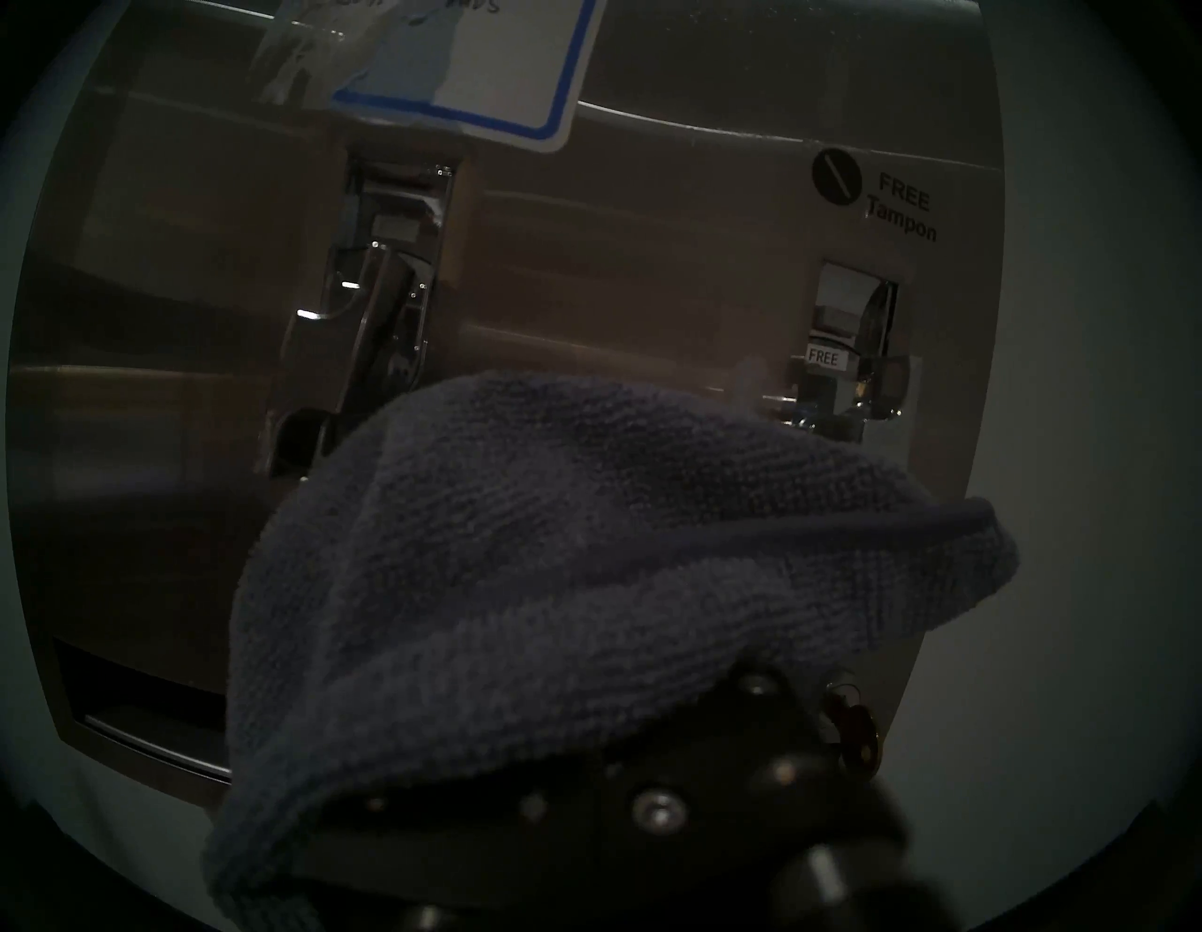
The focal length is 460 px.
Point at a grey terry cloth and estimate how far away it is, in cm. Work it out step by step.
Position in the image: (523, 564)
Endpoints: (447, 382), (621, 736)
Span in the image = √((621 - 447)² + (736 - 382)²) = 394 px
Actual span ≈ 6.2 cm
Distance from the camera = focal length · actual span / span in the image = 460 · 6.2 / 394 = 7.2 cm
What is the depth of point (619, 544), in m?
0.073
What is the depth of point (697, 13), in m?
0.099
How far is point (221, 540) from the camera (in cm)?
10.3
